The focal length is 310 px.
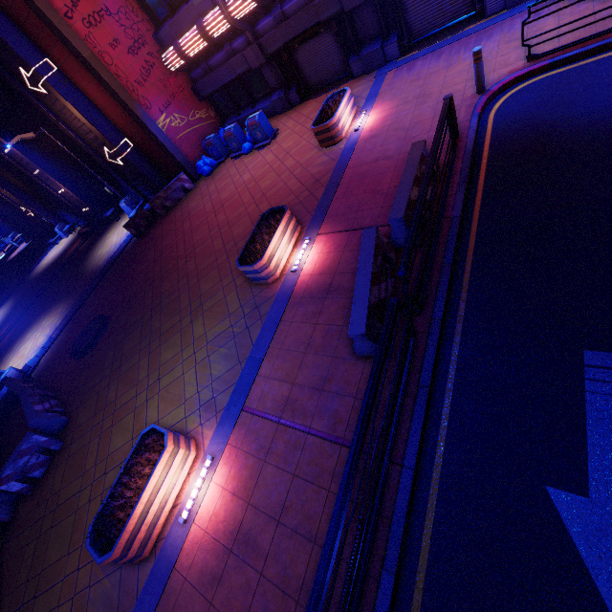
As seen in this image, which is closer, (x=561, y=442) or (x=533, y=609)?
(x=533, y=609)

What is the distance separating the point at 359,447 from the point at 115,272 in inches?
635

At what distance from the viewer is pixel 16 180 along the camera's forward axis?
80.3ft

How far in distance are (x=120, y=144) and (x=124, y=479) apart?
16.5m

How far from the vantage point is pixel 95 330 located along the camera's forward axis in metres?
12.6

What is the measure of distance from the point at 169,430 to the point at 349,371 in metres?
4.08

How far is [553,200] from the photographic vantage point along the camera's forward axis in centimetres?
578

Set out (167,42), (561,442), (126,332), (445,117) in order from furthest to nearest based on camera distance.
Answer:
1. (167,42)
2. (126,332)
3. (445,117)
4. (561,442)

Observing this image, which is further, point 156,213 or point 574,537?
point 156,213

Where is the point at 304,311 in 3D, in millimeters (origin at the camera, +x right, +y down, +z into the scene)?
(-34, 124, 7227)

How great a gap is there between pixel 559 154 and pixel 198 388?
9508mm

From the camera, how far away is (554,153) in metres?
6.34

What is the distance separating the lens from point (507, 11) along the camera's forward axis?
32.7 feet

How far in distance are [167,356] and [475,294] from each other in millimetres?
8178

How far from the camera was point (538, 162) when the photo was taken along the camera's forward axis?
253 inches

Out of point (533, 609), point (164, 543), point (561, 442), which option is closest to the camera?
point (533, 609)

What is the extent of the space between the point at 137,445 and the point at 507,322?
7.44m

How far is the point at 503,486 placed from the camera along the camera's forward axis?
13.0ft

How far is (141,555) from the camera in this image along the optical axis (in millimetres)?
5594

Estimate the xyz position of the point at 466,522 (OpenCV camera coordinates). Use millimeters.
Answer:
(2064, 2791, 3943)

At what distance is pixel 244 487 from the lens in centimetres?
555

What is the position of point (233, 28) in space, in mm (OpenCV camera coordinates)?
(-3110, -11965, 13180)

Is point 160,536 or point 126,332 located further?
point 126,332
